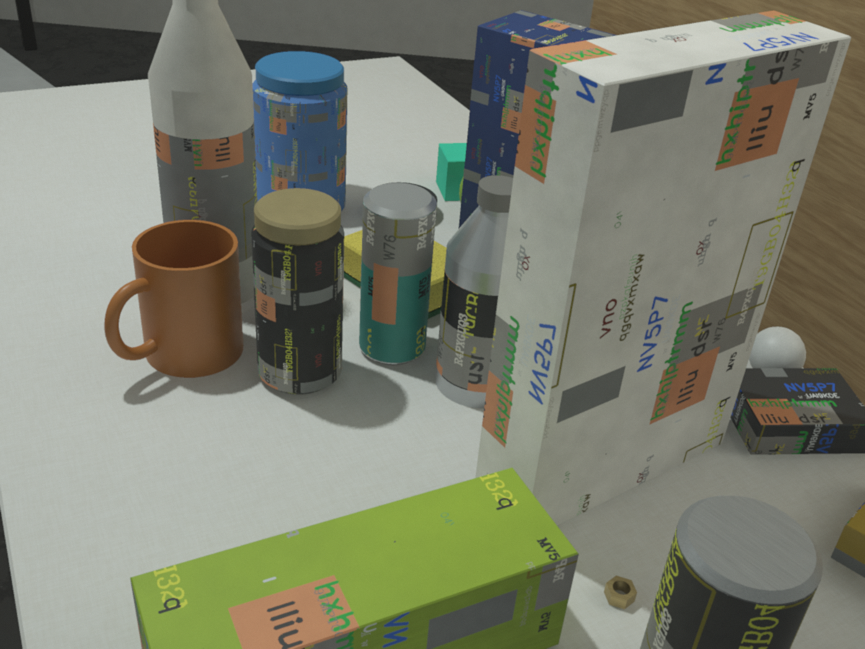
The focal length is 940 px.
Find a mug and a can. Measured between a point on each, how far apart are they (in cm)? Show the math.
Mug: pixel (183, 299), depth ~ 65.9 cm
Can: pixel (396, 272), depth ~ 67.6 cm
Difference across the image ~ 15.0 cm
Depth difference = 67.6 - 65.9 = 1.7 cm
Distance = sqrt(difference across the image**2 + depth difference**2) = sqrt(15.0**2 + 1.7**2) = 15.1 cm
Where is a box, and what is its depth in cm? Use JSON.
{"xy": [645, 245], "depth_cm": 49.9}
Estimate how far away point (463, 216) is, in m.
0.823
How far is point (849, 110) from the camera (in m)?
1.070
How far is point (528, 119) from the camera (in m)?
0.469
